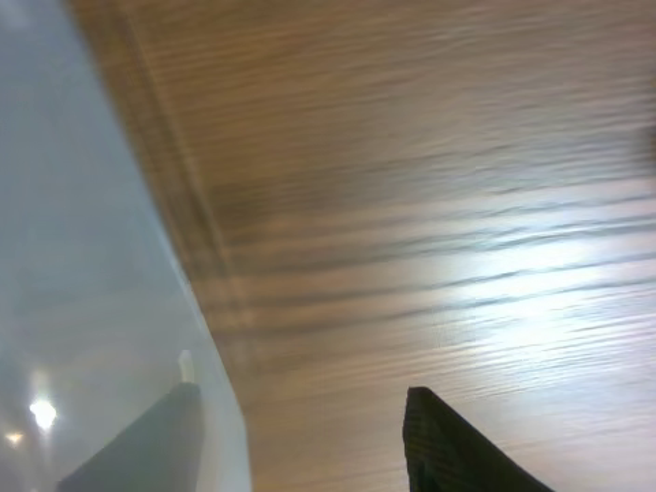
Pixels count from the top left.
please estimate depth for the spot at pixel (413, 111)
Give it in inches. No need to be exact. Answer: 4 inches.
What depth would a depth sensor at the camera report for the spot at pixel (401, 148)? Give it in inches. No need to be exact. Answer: 5 inches.
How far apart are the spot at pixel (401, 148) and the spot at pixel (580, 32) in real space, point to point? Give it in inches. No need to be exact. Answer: 2 inches.
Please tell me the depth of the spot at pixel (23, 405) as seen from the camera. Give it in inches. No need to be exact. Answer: 5 inches.
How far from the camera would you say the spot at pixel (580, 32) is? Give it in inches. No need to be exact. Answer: 4 inches.
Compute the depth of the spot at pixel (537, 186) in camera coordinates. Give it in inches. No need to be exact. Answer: 5 inches.
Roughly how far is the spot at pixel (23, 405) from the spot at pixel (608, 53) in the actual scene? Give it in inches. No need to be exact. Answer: 7 inches.
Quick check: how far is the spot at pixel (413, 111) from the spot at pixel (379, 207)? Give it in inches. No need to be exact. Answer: 1 inch.
